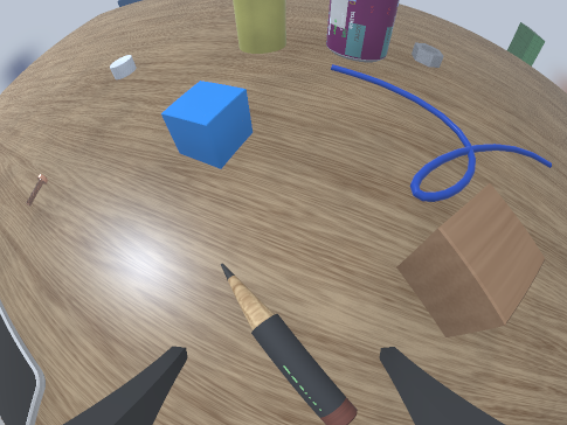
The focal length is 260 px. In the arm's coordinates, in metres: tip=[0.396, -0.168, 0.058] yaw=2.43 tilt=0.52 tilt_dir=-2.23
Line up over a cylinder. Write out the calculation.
Cylinder: pixel (260, 18)
Where the gripper would land: (284, 357)
Gap right in the image ≈ -0.024 m
Gap up in the image ≈ 0.267 m
Image right, in the arm's axes = (cos(yaw), sin(yaw)) = (cos(2.43), sin(2.43)) = (-0.757, 0.653)
Image up, in the arm's axes = (-sin(yaw), cos(yaw)) = (-0.653, -0.757)
Move = gap right × image right + gap up × image up = -0.024 × (-0.757, 0.653) + 0.267 × (-0.653, -0.757) = (-0.156, -0.218) m
Goal = tip + move = (0.396, -0.168) + (-0.156, -0.218) = (0.240, -0.386) m
Length of the move = √((-0.156)² + (-0.218)²) = 0.268 m
Lined up already (within 0.02 m)? 0.268 ≥ 0.02, so no
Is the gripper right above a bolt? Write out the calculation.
Bolt: pixel (37, 188)
Where the gripper would land: (284, 357)
Gap right in the image ≈ -0.216 m
Gap up in the image ≈ 0.105 m
Image right, in the arm's axes = (cos(yaw), sin(yaw)) = (cos(2.43), sin(2.43)) = (-0.757, 0.653)
Image up, in the arm's axes = (-sin(yaw), cos(yaw)) = (-0.653, -0.757)
Move = gap right × image right + gap up × image up = -0.216 × (-0.757, 0.653) + 0.105 × (-0.653, -0.757) = (0.095, -0.221) m
Goal = tip + move = (0.396, -0.168) + (0.095, -0.221) = (0.491, -0.389) m
Length of the move = √(0.095² + (-0.221)²) = 0.241 m
Lined up (within 0.02 m)? 0.241 ≥ 0.02, so no
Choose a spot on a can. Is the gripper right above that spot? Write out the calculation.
Can: pixel (364, 9)
Where the gripper would land: (284, 357)
Gap right in the image ≈ 0.068 m
Gap up in the image ≈ 0.250 m
Image right, in the arm's axes = (cos(yaw), sin(yaw)) = (cos(2.43), sin(2.43)) = (-0.757, 0.653)
Image up, in the arm's axes = (-sin(yaw), cos(yaw)) = (-0.653, -0.757)
Move = gap right × image right + gap up × image up = 0.068 × (-0.757, 0.653) + 0.250 × (-0.653, -0.757) = (-0.215, -0.145) m
Goal = tip + move = (0.396, -0.168) + (-0.215, -0.145) = (0.181, -0.313) m
Length of the move = √((-0.215)² + (-0.145)²) = 0.259 m
Lined up (within 0.02 m)? 0.259 ≥ 0.02, so no
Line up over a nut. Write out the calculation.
Nut: pixel (427, 56)
Where the gripper would land: (284, 357)
Gap right in the image ≈ 0.155 m
Gap up in the image ≈ 0.275 m
Image right, in the arm's axes = (cos(yaw), sin(yaw)) = (cos(2.43), sin(2.43)) = (-0.757, 0.653)
Image up, in the arm's axes = (-sin(yaw), cos(yaw)) = (-0.653, -0.757)
Move = gap right × image right + gap up × image up = 0.155 × (-0.757, 0.653) + 0.275 × (-0.653, -0.757) = (-0.297, -0.107) m
Goal = tip + move = (0.396, -0.168) + (-0.297, -0.107) = (0.099, -0.275) m
Length of the move = √((-0.297)² + (-0.107)²) = 0.316 m
Lined up already (within 0.02 m)? 0.316 ≥ 0.02, so no
